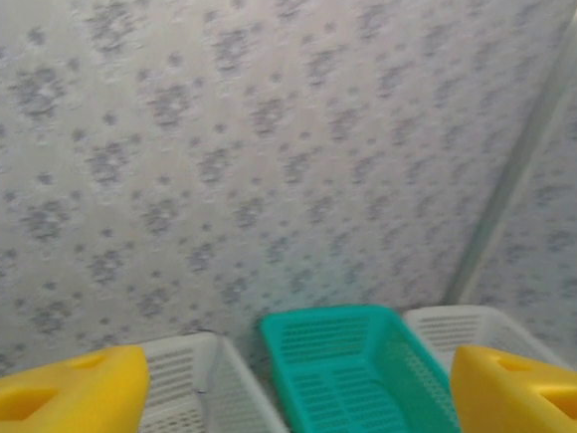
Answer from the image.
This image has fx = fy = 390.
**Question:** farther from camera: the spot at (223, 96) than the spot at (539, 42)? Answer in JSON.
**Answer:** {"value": false}

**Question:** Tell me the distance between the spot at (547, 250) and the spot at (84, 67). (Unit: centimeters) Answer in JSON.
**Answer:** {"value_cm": 79.5}

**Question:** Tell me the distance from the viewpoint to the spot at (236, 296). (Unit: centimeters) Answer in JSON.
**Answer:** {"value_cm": 58.3}

